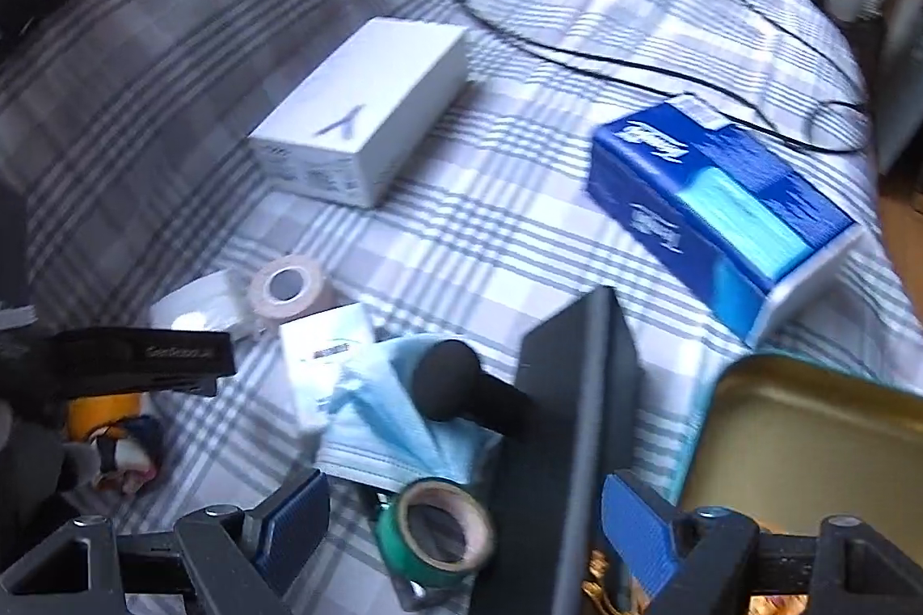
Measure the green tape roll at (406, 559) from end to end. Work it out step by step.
Physical size ≈ 4.5 cm
Opposite edges: (399, 493), (466, 576)
Size in the image = √((466 − 399)² + (576 − 493)²) = 107 px
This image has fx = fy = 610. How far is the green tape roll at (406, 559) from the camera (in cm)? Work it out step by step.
Depth = focal length × physical size / size in the image = 610 × 4.5 / 107 = 25.7 cm
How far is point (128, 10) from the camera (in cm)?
32.5
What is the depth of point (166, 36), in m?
0.35
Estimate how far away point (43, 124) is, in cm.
29.1
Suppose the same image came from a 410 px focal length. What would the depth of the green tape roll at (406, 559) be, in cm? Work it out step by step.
Depth = focal length × physical size / size in the image = 410 × 4.5 / 107 = 17.2 cm
